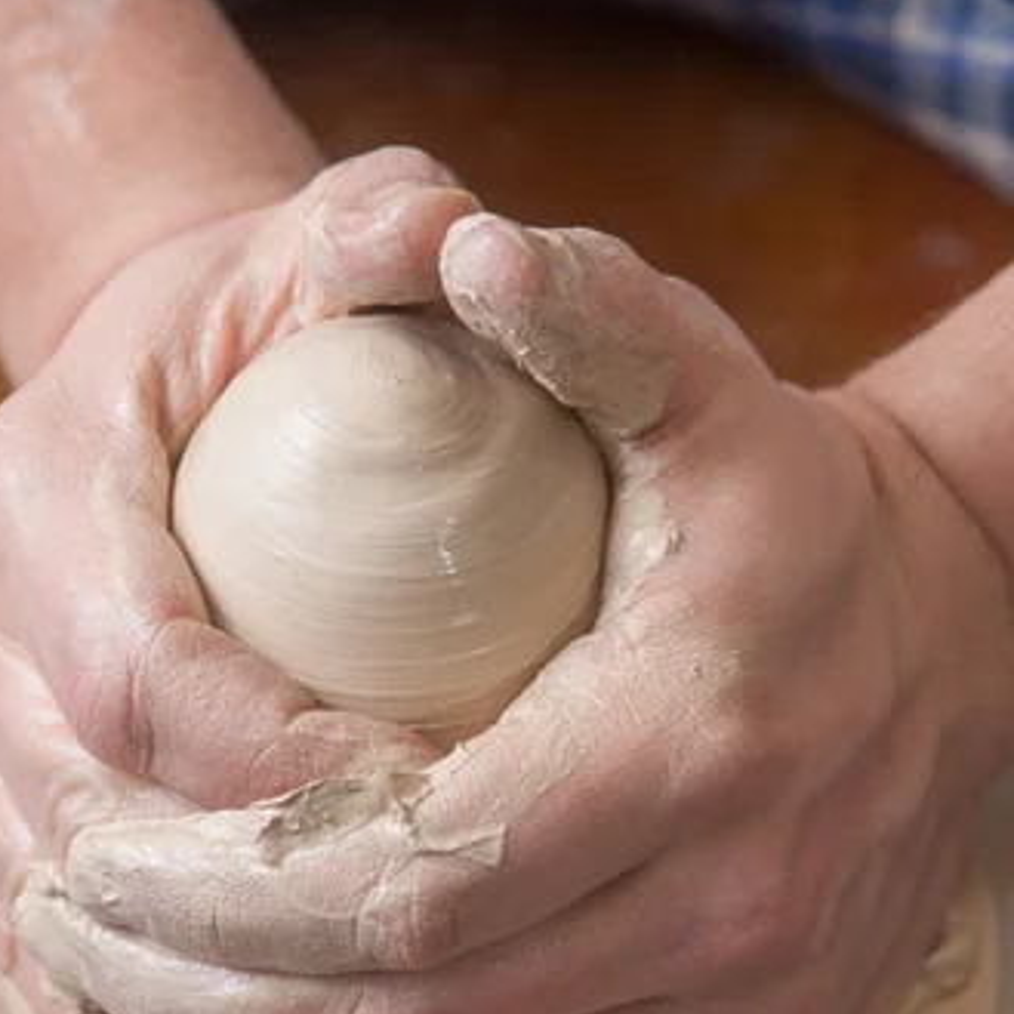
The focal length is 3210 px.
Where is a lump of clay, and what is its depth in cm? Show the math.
Pixel: (396, 519)
Endpoints: (214, 408), (577, 633)
Size in the image = sqrt((577 - 214)^2 + (633 - 408)^2) = 427 px
Physical size ≈ 5.6 cm
Distance = focal length * physical size / size in the image = 3210 * 5.6 / 427 = 42.1 cm
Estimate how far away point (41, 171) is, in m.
0.530
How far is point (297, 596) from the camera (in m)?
0.421
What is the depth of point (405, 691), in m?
0.422
